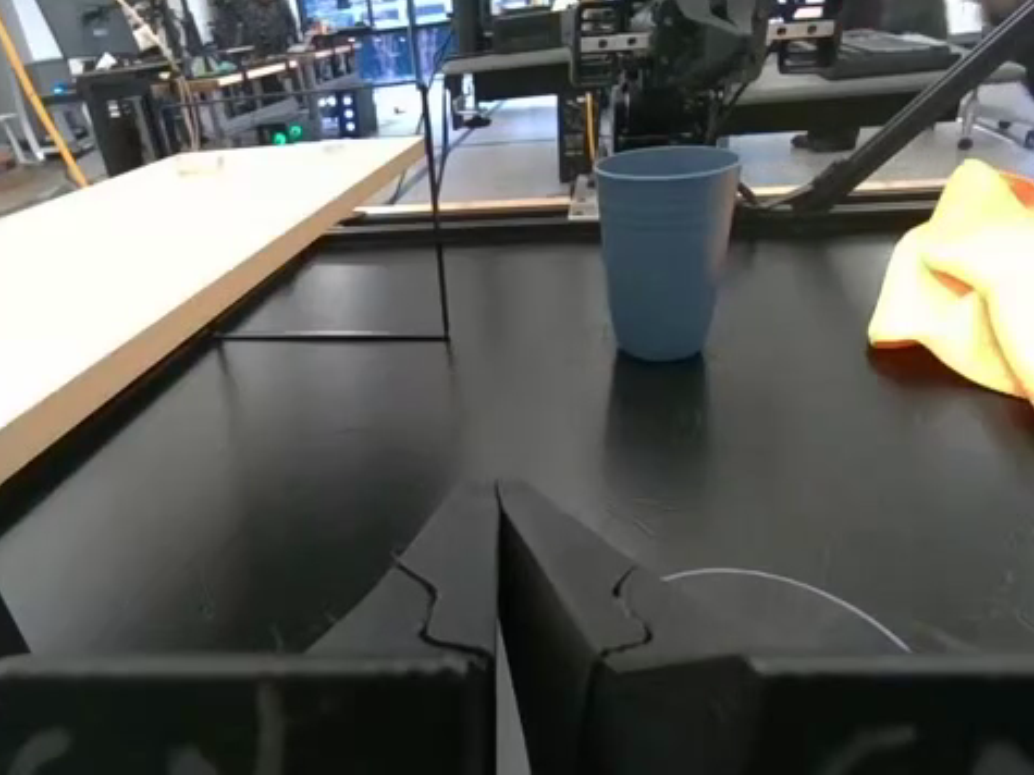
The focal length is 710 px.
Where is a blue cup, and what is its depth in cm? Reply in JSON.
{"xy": [669, 186], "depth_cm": 39.2}
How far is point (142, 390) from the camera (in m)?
0.522
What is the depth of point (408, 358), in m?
0.513
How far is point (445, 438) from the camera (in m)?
0.412
